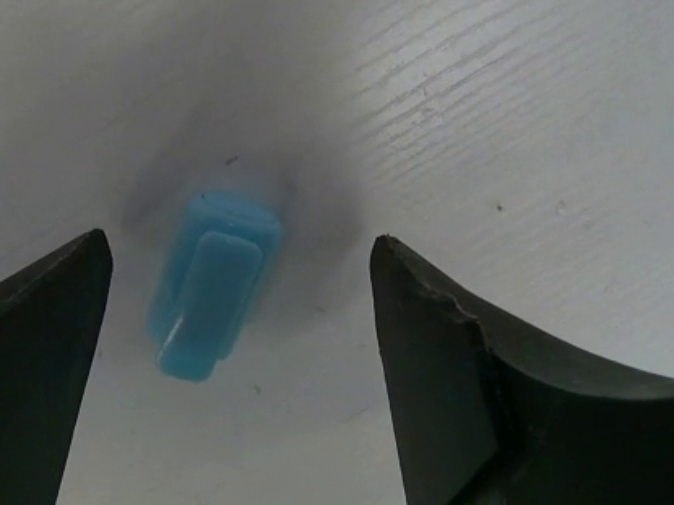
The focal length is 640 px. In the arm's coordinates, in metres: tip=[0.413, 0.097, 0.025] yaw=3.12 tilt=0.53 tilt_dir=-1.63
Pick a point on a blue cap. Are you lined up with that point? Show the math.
Blue cap: at (228, 237)
Where the gripper would land: (240, 252)
Gap right in the image ≈ -0.002 m
Gap up in the image ≈ 0.006 m
Image right, in the arm's axes = (cos(yaw), sin(yaw)) = (cos(3.12), sin(3.12)) = (-1.000, 0.022)
Image up, in the arm's axes = (-sin(yaw), cos(yaw)) = (-0.022, -1.000)
Move = gap right * image right + gap up * image up = -0.002 * (-1.000, 0.022) + 0.006 * (-0.022, -1.000) = (0.002, -0.006) m
Goal = tip + move = (0.413, 0.097) + (0.002, -0.006) = (0.415, 0.091) m
Length of the move = sqrt(0.002^2 + (-0.006)^2) = 0.006 m
Lined up (within 0.02 m)? 0.006 < 0.02, so yes
